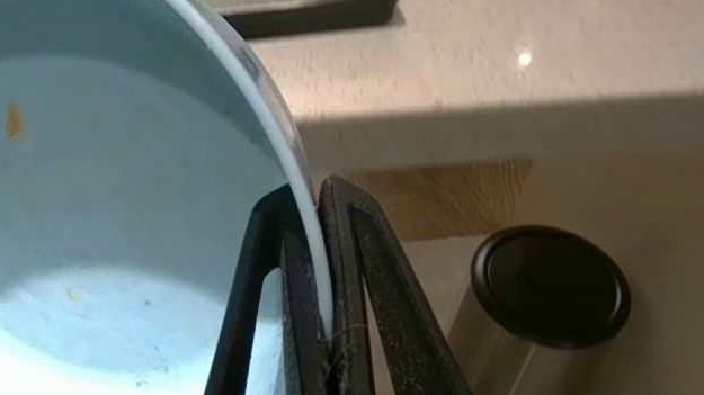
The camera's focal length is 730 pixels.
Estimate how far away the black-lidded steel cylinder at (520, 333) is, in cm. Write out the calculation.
Actual size: about 18.5 cm
Endpoints: (463, 299), (589, 374)
Size in pixels = sqrt((589 - 463)^2 + (374 - 299)^2) = 147 px
Depth = focal length * actual size / size in pixels = 730 * 18.5 / 147 = 91.9 cm
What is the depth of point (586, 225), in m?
1.080
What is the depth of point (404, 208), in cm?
148.6
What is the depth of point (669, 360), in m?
0.908
